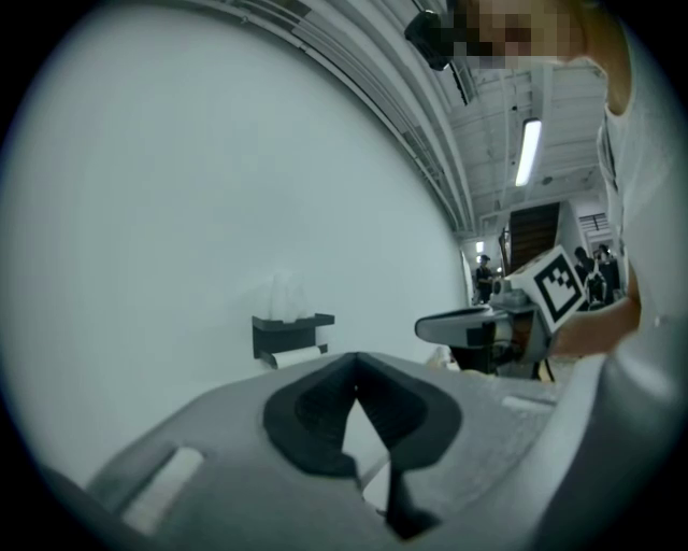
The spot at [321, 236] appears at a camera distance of 0.468 m.
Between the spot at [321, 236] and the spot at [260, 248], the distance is 0.188 m.
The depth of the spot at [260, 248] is 0.332 m.
